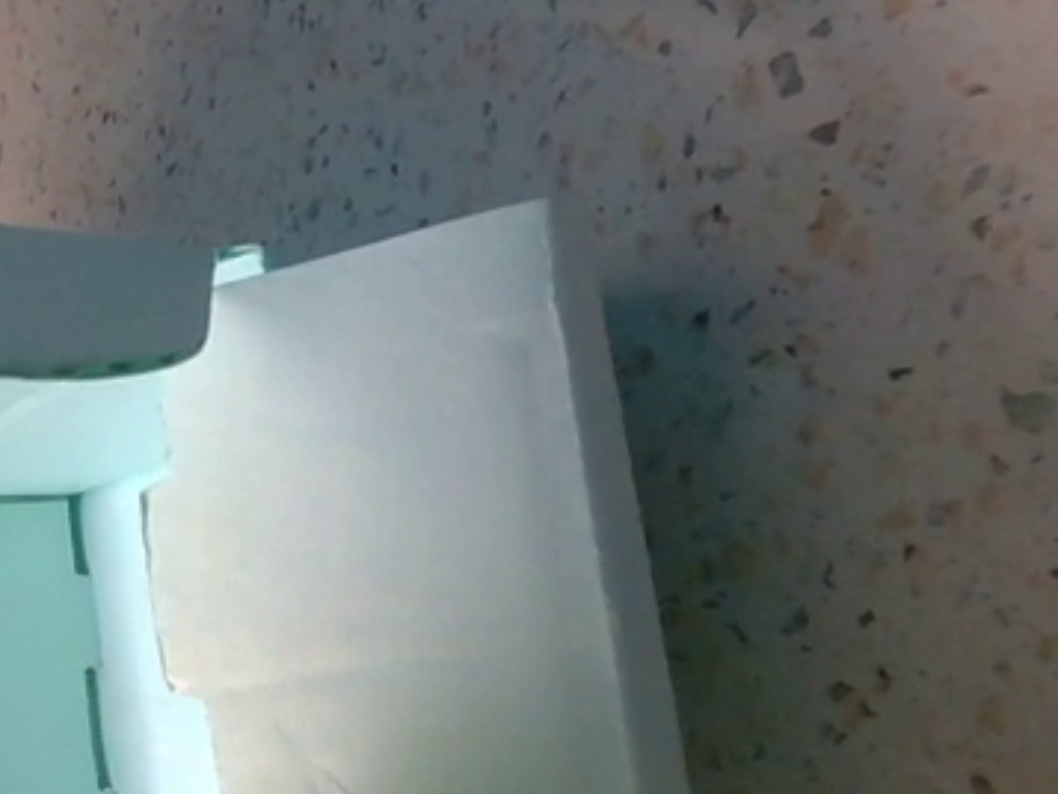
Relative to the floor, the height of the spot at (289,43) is 0 millimetres.
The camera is 97 millimetres above the floor.
